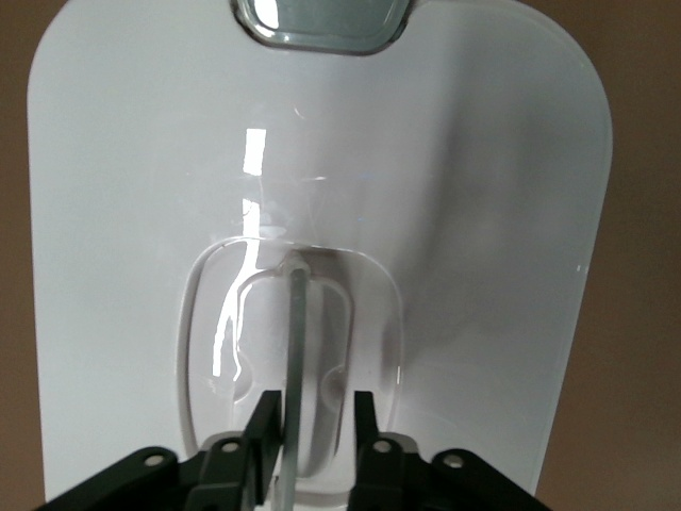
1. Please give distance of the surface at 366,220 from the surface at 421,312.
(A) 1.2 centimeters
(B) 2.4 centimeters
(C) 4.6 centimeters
(C) 4.6 centimeters
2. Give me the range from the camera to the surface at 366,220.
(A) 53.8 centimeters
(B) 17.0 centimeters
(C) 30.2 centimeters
(B) 17.0 centimeters
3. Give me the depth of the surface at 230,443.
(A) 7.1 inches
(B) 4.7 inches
(B) 4.7 inches
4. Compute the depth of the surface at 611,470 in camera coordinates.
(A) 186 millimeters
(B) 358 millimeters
(A) 186 millimeters
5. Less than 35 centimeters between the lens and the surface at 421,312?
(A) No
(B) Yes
(B) Yes
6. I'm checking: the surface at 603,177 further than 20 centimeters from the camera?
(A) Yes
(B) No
(B) No
